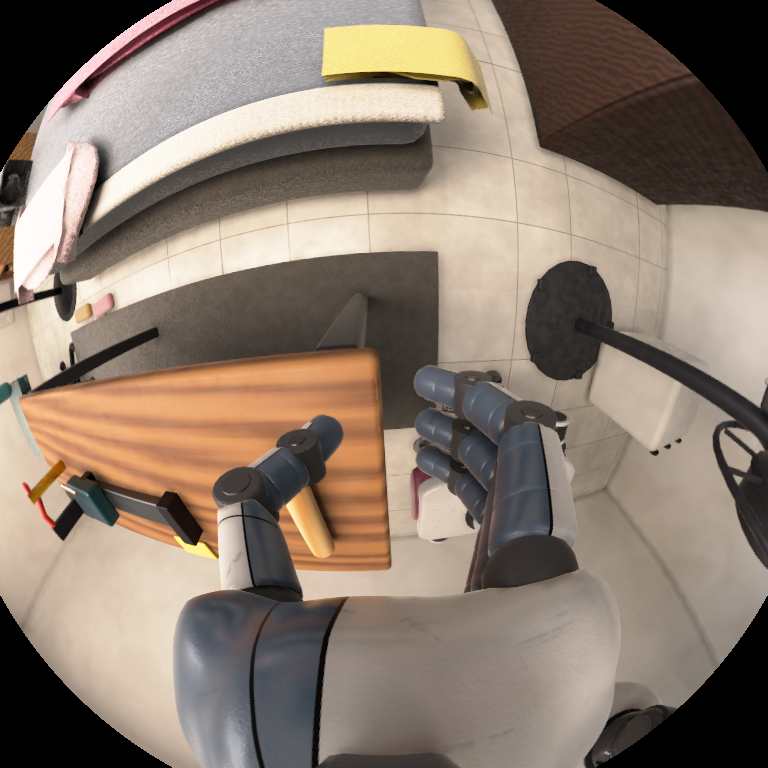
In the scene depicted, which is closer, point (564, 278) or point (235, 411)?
point (235, 411)

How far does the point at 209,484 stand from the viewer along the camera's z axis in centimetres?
29.2

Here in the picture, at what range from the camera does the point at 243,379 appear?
23.3 centimetres

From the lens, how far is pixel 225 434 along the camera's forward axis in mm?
258

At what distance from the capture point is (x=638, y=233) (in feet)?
2.627

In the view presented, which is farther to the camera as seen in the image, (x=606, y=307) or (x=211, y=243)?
(x=606, y=307)

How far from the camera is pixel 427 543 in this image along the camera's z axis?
149.2 cm

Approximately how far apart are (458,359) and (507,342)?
0.777ft

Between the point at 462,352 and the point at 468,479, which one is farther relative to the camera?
the point at 462,352

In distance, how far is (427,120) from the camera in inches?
12.00

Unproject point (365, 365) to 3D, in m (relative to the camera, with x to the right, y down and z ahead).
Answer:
(-0.017, -0.017, 0.235)

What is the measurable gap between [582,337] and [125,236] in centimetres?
199.5

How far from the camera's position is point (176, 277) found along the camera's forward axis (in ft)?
2.755

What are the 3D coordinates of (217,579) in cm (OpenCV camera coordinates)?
(-108.2, 127.0, 113.8)

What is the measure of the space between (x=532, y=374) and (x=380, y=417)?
111.3 centimetres

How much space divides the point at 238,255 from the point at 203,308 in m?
0.271

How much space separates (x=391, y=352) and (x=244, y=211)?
82.9 centimetres

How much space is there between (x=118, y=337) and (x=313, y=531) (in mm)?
1537

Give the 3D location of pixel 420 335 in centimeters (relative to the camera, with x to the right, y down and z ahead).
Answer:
(14.1, -18.8, 100.6)

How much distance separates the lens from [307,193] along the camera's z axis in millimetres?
700

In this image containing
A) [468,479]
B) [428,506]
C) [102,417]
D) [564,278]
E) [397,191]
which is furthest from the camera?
[564,278]

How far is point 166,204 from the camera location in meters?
0.510

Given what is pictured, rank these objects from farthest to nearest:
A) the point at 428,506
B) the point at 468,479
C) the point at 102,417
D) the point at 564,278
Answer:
the point at 564,278, the point at 428,506, the point at 102,417, the point at 468,479
